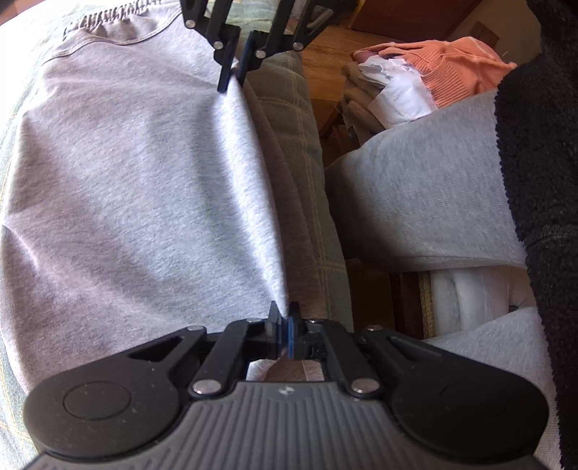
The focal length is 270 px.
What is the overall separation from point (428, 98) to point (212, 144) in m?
0.546

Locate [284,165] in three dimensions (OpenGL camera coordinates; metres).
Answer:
(-0.002, 0.065, -0.216)

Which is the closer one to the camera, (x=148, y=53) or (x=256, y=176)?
(x=256, y=176)

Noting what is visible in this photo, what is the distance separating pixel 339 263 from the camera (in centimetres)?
22.5

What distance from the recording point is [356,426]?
0.045 m

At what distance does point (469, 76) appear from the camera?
43.7 centimetres

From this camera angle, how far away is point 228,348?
0.079m

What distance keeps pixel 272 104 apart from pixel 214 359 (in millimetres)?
245

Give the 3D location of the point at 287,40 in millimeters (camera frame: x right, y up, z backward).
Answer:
(1, 172, -181)

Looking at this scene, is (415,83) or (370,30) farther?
(370,30)

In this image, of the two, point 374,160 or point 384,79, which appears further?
point 384,79

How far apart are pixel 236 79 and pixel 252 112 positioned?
35 mm

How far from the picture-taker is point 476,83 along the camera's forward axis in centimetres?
44.0

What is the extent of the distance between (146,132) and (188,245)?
0.098 metres

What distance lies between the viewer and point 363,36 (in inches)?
43.38

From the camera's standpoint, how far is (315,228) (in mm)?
224

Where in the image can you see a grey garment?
(145, 199)

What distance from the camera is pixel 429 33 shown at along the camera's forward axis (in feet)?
3.883
